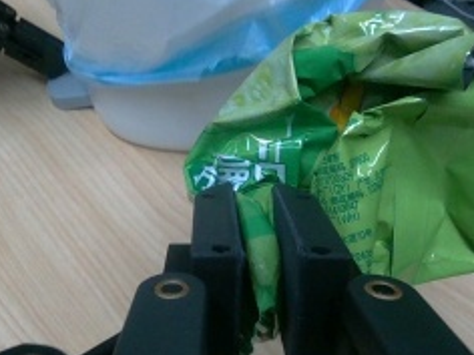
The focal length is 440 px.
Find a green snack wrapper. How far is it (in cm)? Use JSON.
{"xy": [458, 149], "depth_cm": 11.2}
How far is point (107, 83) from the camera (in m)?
0.24
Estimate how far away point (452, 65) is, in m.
0.10
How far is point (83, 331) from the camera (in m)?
0.22
